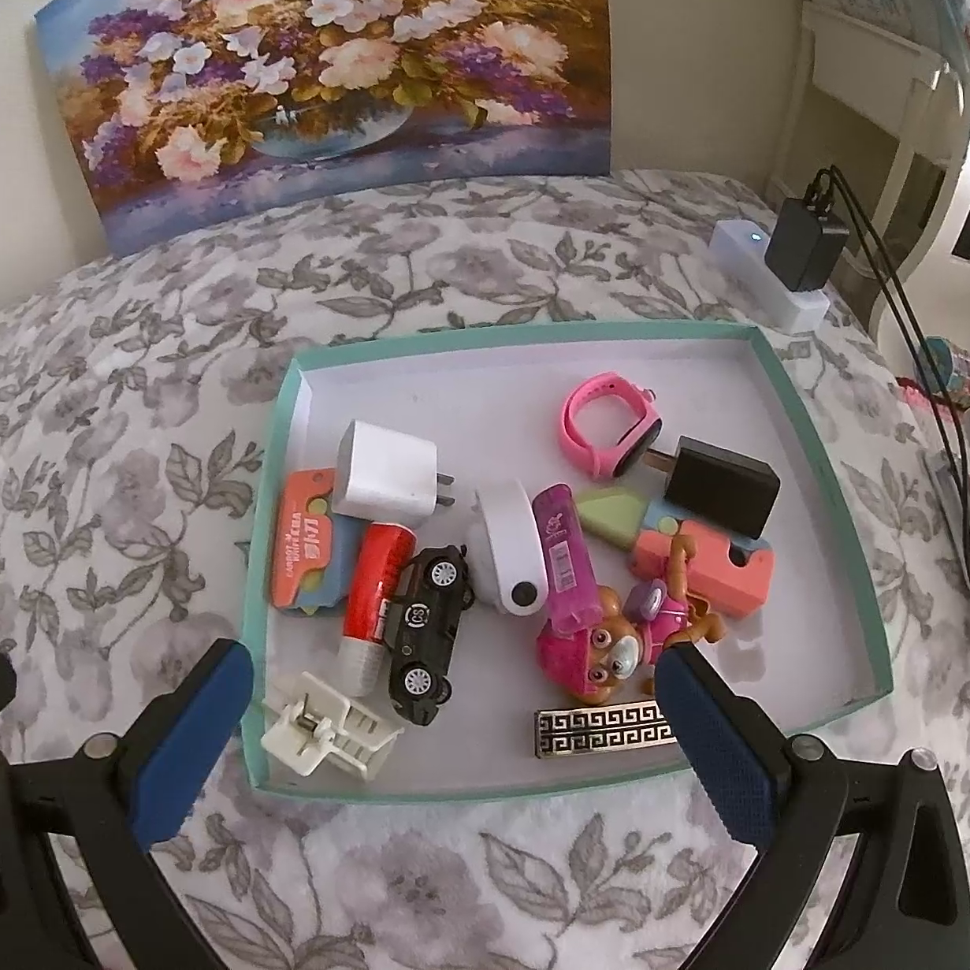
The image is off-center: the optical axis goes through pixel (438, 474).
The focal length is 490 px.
**Question:** Give the 3D coordinates of the red tube relative to the camera origin, in metres, with the axis convention x right, y down, z forward.
**Answer:** (-0.031, 0.037, 0.199)

**Question:** With the camera at the origin and axes x right, y down, z forward, what are the coordinates of the white power strip in metres?
**Answer:** (0.245, -0.171, 0.283)

**Question:** Tell me the coordinates of the white charger in the camera's frame of reference, where the axes are x right, y down, z forward, in metres.
**Answer:** (-0.027, -0.013, 0.211)

**Question:** Output the position of the black toy car relative to the camera: x, y, z in metres, axes x right, y down, z forward.
**Answer:** (-0.007, 0.052, 0.181)

**Question:** Give three numbers, x, y, z, in metres: the position of the black adapter relative to the camera, with axes x right, y down, z forward.
**Answer:** (0.122, -0.006, 0.193)

